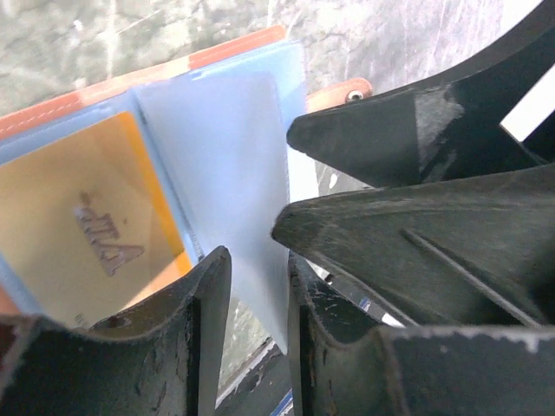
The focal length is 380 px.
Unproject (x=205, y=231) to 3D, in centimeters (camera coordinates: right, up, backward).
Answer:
(-3.1, -1.0, -16.1)

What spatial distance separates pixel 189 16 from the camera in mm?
143

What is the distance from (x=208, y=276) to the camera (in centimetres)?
10.8

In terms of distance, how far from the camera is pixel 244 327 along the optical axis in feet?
0.71

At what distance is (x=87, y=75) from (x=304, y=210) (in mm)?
83

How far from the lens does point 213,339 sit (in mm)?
105

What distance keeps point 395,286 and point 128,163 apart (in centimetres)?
9.9

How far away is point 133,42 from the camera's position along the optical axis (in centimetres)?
12.9

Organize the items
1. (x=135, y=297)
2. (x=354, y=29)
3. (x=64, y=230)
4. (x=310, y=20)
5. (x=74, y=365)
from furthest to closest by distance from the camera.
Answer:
(x=354, y=29)
(x=310, y=20)
(x=135, y=297)
(x=64, y=230)
(x=74, y=365)

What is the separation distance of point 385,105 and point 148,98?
0.303 feet

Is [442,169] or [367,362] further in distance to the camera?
[442,169]

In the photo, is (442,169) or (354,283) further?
(442,169)

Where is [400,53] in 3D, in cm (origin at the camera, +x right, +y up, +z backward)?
(9.5, 11.9, -29.0)

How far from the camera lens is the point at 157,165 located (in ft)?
0.47

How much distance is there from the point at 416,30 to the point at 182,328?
31.3 centimetres

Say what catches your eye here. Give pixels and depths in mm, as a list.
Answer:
- yellow-orange card (61, 225): 122 mm

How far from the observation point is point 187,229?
0.16 m

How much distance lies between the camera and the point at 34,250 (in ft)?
0.39
